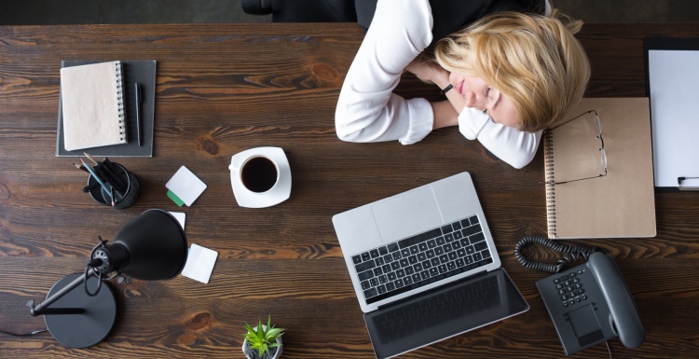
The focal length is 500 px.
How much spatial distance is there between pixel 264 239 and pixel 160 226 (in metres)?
0.31

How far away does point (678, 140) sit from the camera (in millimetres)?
1121

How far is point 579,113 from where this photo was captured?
111 centimetres

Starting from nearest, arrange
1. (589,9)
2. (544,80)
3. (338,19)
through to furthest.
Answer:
(544,80), (338,19), (589,9)

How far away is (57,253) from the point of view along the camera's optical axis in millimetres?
1076

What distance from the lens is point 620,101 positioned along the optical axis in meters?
1.11

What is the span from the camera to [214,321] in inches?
42.0

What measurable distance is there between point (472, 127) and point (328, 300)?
19.1 inches

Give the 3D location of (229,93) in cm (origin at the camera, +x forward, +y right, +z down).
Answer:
(112, -27, -19)

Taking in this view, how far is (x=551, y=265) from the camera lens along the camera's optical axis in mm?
1077

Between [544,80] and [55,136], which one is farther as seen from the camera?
[55,136]

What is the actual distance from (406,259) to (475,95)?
0.37 metres

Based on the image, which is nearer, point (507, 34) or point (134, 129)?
point (507, 34)

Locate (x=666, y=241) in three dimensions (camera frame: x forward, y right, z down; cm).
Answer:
(110, 70, 14)

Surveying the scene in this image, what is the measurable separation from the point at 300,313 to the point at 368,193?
298 millimetres

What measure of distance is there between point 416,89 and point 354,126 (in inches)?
7.5

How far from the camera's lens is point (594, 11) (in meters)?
1.98

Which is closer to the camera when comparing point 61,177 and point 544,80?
point 544,80

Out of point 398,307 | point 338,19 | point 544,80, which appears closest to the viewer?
point 544,80

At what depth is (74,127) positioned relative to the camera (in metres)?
1.09

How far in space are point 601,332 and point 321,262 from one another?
0.60 meters

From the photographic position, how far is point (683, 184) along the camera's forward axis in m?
1.10

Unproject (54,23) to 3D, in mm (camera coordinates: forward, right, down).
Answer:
(1915, -1132, -597)
